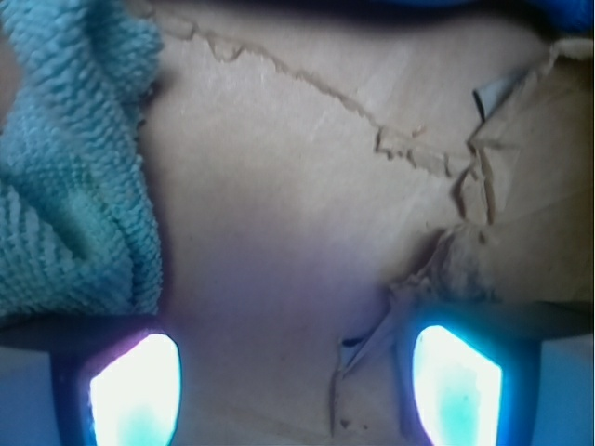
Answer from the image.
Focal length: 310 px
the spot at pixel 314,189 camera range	3.3 in
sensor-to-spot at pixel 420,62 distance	3.1 in
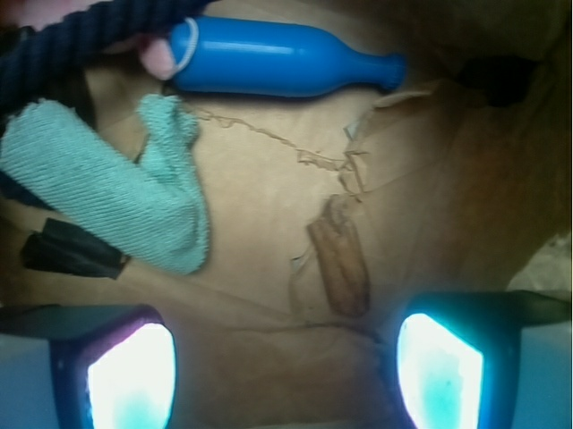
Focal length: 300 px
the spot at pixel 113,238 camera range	5.2 in
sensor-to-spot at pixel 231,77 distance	5.2 in
